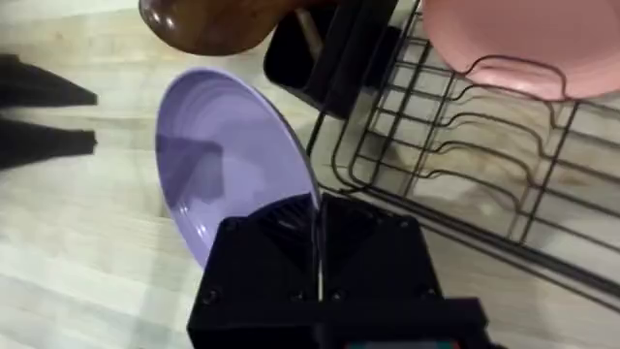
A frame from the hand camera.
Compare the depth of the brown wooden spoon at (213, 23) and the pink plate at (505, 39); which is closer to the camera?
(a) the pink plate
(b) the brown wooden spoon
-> (b) the brown wooden spoon
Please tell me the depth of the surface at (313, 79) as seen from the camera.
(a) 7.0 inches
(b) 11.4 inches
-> (b) 11.4 inches
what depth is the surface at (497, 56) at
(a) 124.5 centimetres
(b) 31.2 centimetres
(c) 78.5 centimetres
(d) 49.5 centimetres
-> (b) 31.2 centimetres
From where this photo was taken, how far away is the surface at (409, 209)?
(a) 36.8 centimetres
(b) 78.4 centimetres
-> (a) 36.8 centimetres
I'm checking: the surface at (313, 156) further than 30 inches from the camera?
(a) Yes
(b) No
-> (b) No
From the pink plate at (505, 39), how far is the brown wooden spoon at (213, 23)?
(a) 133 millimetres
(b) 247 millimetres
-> (b) 247 millimetres
